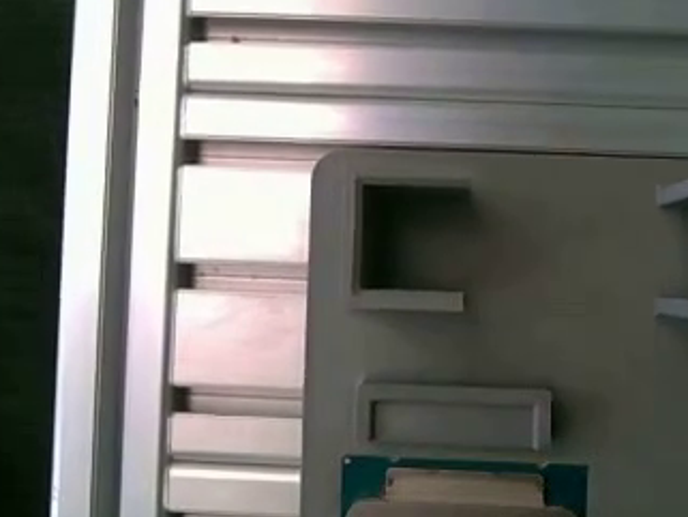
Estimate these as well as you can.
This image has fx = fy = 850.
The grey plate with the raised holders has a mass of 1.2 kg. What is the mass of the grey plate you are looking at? The grey plate has a mass of 1.2 kg.
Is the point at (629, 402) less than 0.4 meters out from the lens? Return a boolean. True
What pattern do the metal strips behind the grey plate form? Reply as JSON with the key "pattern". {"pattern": "parallel horizontal slats with grooves between them"}
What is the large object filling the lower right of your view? It is a flat grey plate with a rounded corner and raised holders on it.
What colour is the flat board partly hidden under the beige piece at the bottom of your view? Teal green
